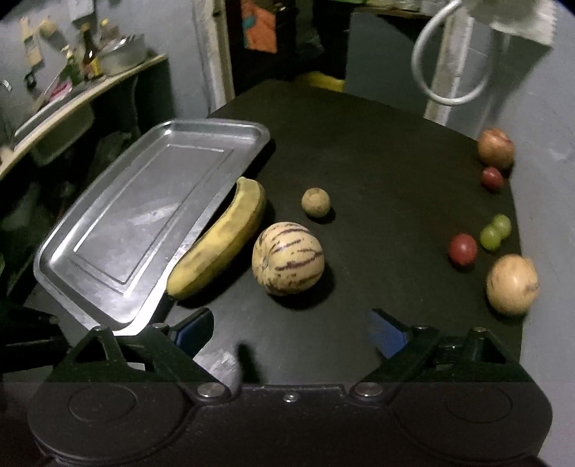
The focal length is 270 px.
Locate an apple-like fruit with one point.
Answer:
(495, 148)

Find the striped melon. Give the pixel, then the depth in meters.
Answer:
(287, 259), 0.174 meters

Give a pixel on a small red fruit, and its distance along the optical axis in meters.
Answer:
(492, 179), 0.273 meters

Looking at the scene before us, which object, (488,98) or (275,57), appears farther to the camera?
(275,57)

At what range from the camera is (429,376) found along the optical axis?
2.22 inches

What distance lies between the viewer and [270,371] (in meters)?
0.175

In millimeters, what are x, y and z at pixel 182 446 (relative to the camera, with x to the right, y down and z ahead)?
(-20, 36, 36)

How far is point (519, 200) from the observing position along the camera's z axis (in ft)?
0.845

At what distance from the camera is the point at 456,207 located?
267 millimetres

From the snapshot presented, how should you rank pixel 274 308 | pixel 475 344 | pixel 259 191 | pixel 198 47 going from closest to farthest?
1. pixel 475 344
2. pixel 274 308
3. pixel 259 191
4. pixel 198 47

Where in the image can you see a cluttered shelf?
(72, 93)

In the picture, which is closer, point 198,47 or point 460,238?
point 460,238

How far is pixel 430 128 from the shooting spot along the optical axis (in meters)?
0.370

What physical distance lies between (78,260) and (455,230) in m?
0.412

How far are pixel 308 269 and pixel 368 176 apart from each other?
0.168m

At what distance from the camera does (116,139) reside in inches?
37.31

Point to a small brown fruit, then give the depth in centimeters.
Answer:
[314,202], 23.9 centimeters

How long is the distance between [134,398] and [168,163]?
328 mm

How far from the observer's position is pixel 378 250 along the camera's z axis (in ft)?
0.766

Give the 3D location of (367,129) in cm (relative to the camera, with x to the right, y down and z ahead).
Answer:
(11.1, -17.2, 35.4)

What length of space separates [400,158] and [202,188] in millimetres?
250

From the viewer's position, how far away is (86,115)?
0.679 m

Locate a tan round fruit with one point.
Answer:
[511,284]
